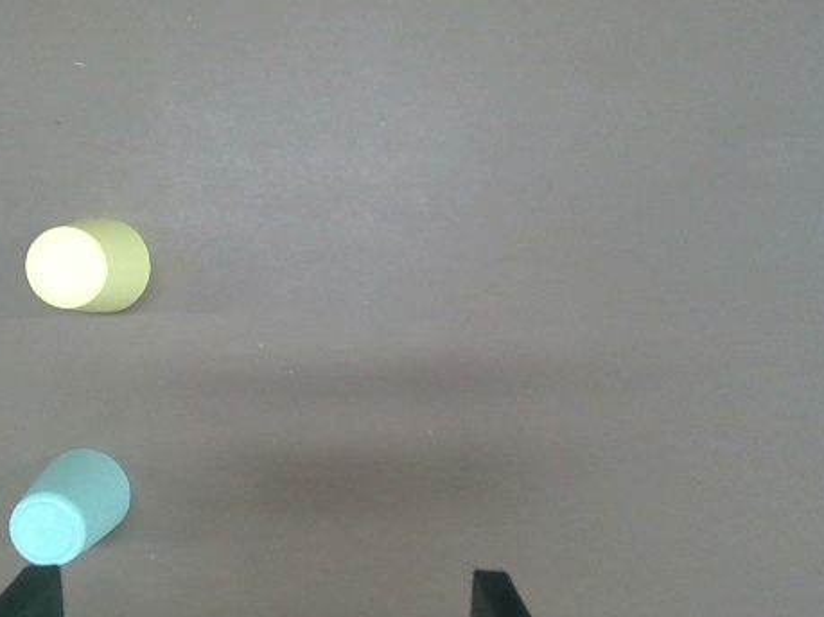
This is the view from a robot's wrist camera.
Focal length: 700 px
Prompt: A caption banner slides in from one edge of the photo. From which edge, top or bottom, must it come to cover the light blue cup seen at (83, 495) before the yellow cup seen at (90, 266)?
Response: Bottom

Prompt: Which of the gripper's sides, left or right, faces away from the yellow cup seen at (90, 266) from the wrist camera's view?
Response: Right

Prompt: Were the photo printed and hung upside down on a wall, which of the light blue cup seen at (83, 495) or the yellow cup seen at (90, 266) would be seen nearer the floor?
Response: The yellow cup

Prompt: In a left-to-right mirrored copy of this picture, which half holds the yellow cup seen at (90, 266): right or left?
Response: Right

